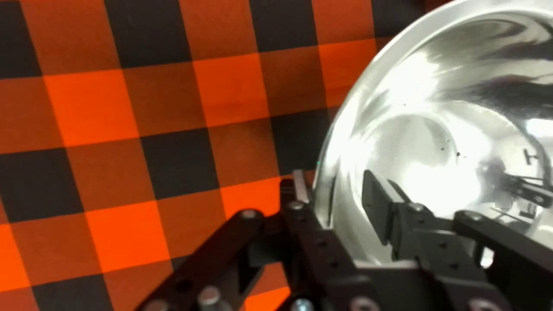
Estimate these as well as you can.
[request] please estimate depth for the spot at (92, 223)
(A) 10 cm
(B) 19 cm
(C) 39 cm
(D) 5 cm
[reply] (B) 19 cm
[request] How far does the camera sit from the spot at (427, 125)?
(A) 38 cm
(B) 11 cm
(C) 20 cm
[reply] (C) 20 cm
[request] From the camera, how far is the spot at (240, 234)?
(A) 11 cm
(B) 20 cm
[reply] (A) 11 cm
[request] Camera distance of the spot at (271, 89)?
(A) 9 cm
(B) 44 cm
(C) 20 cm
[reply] (C) 20 cm
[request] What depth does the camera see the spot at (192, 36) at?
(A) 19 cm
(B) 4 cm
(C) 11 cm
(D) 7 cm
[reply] (A) 19 cm
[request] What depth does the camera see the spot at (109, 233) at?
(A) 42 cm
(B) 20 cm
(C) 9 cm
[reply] (B) 20 cm
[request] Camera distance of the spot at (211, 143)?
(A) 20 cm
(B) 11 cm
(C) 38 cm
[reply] (A) 20 cm
